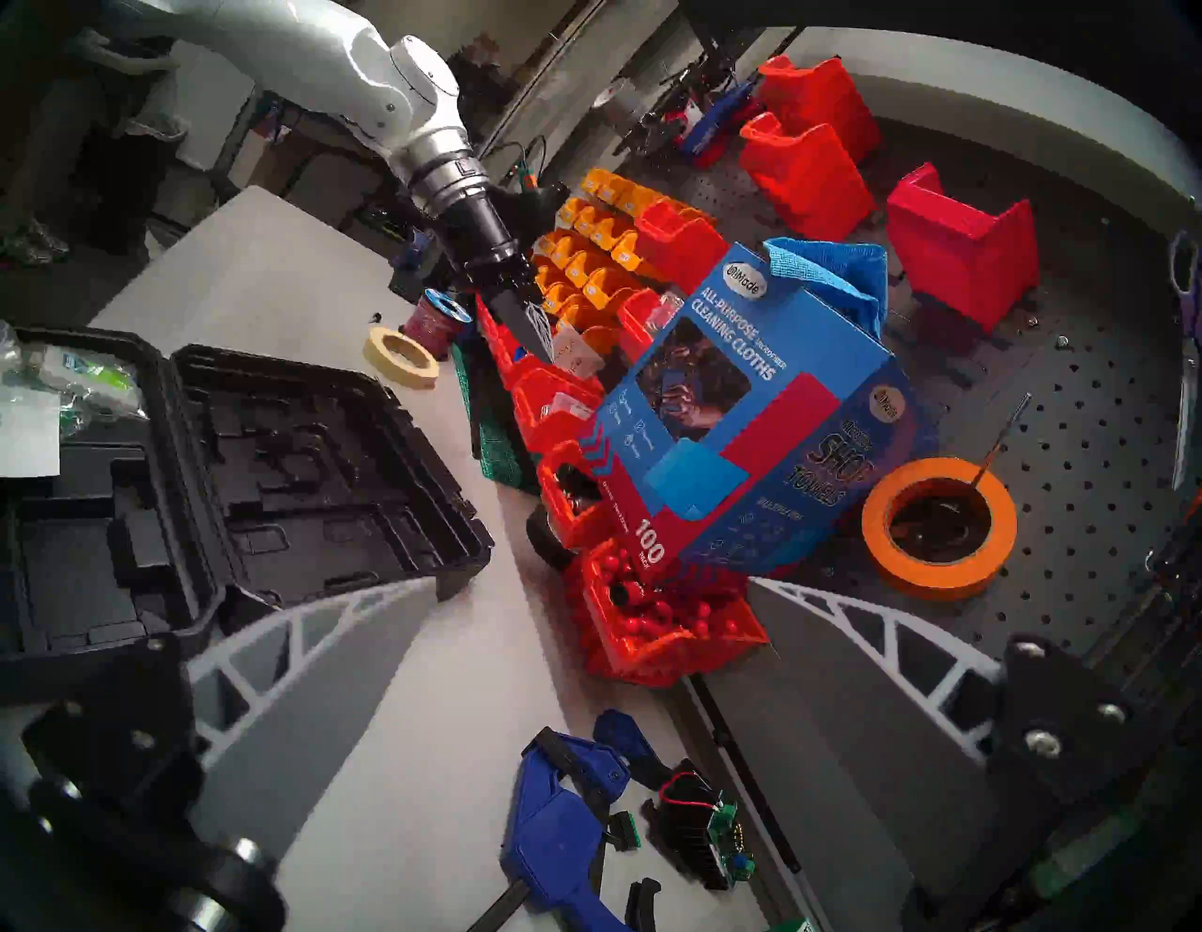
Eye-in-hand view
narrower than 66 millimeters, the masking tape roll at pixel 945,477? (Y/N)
N
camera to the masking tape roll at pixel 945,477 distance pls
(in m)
0.340 meters from the camera.
